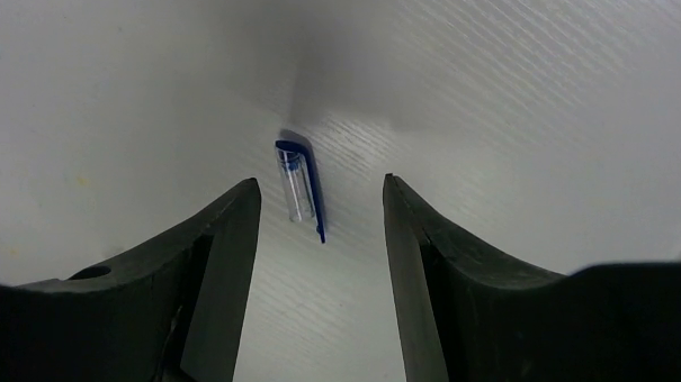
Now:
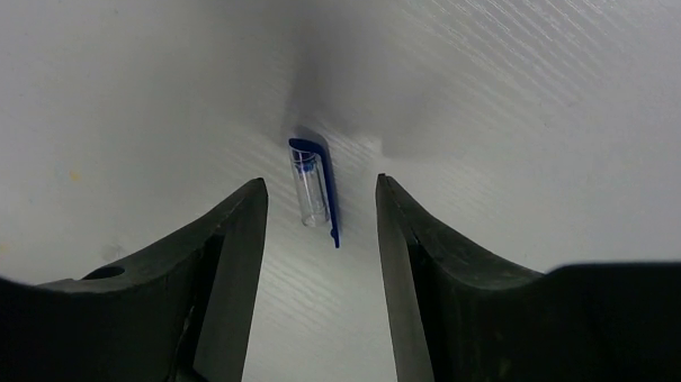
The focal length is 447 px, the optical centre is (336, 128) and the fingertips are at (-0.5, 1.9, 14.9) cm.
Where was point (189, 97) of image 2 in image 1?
[186, 104]
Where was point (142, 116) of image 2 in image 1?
[143, 123]
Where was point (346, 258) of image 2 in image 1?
[333, 254]
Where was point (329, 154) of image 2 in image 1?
[312, 154]
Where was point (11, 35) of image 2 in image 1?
[23, 49]
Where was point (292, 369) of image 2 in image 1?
[285, 367]
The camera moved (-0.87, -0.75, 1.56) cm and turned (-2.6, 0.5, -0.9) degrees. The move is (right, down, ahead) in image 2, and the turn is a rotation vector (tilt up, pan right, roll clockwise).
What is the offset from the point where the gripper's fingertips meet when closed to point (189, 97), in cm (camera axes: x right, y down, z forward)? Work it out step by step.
In image 1: (186, 104)
Lens distortion: small
Corrected for the turn = (186, 104) rotated by (2.6, -0.5, 0.9) degrees = (182, 81)
Parallax in y = 81 - 97 = -16 px
Pixels from centre = 81 - 128 = -47 px
Depth = (focal length · move down - pixels from centre · move ahead) / parallax = (447 · (-0.75) - (-47) · 1.56) / (-16) = (-335.25 - (-73.32)) / (-16) = -261.93 / (-16) = 16.4 cm
Right of the camera = (x - centre x) · depth / focal length = (189 - 336) · 16.4 / 447 = -5.4 cm
Down from the camera = (y - centre y) · depth / focal length = (97 - 128) · 16.4 / 447 = -1.1 cm
From the fingertips = (right, down, depth) - fingertips = (-5.4, -1.1, 16.4) - (-0.5, 1.9, 14.9) = (-4.9, -3.0, 1.5) cm
Would closing now pinch that exact spot? no
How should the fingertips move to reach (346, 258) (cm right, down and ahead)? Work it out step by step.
In image 1: (333, 254)
Lens distortion: small
Corrected for the turn = (333, 254) rotated by (2.6, -0.5, 0.9) degrees = (327, 232)
Parallax in y = 232 - 258 = -26 px
Pixels from centre = 232 - 128 = 104 px
Depth = (focal length · move down - pixels from centre · move ahead) / parallax = (447 · (-0.75) - 104 · 1.56) / (-26) = (-335.25 - 162.24) / (-26) = -497.49 / (-26) = 19.1 cm
Right of the camera = (x - centre x) · depth / focal length = (346 - 336) · 19.1 / 447 = 0.4 cm
Down from the camera = (y - centre y) · depth / focal length = (258 - 128) · 19.1 / 447 = 5.6 cm
From the fingertips = (right, down, depth) - fingertips = (0.4, 5.6, 19.1) - (-0.5, 1.9, 14.9) = (0.9, 3.7, 4.2) cm
Would closing now pinch that exact spot? no
